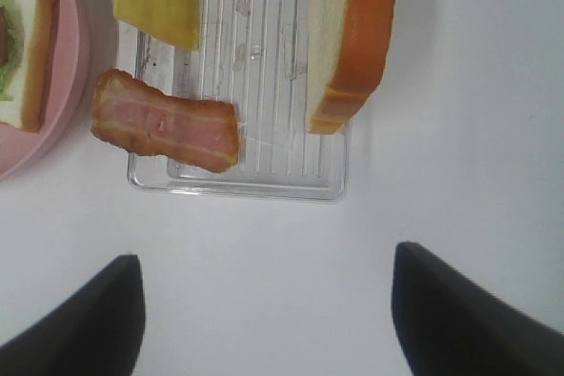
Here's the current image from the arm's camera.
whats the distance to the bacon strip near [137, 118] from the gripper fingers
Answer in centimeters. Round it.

~19 cm

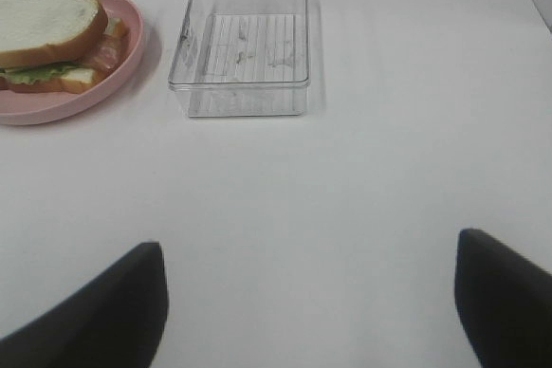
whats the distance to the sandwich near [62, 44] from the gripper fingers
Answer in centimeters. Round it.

~44 cm

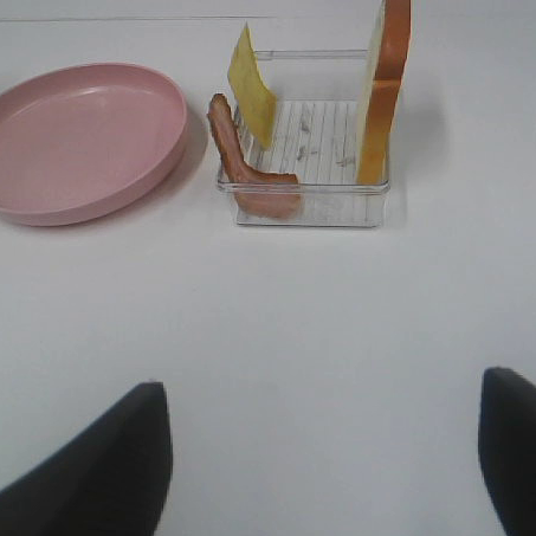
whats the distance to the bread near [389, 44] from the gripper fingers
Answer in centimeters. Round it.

~35 cm

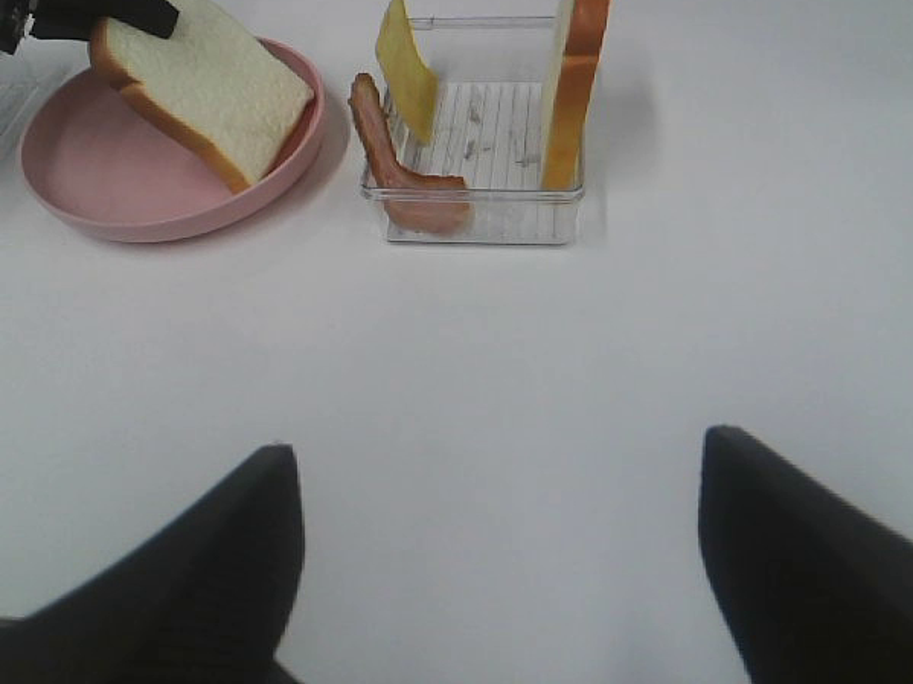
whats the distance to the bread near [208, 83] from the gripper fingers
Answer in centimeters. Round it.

~45 cm

